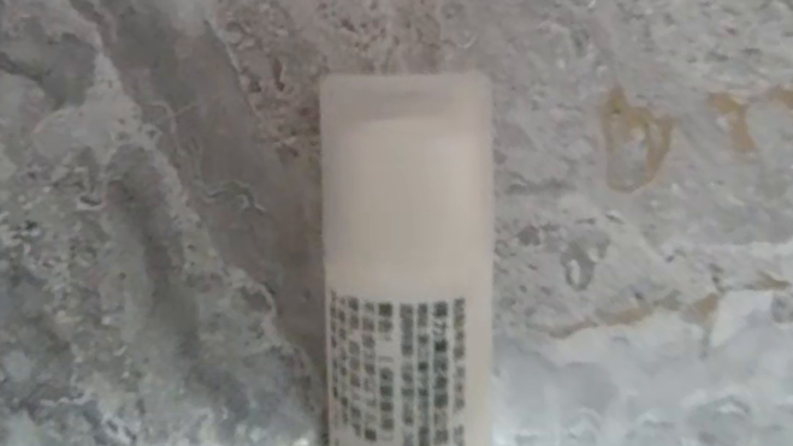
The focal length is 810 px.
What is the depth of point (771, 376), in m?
0.148
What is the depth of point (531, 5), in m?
0.133
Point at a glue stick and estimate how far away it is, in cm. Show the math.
Pixel: (404, 376)
Endpoints: (327, 425), (490, 423)
Span in pixels = sqrt((490 - 327)^2 + (425 - 423)^2) = 163 px
Real span ≈ 2.4 cm
Distance = focal length * real span / span in pixels = 810 * 2.4 / 163 = 11.9 cm
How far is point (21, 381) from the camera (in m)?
0.128
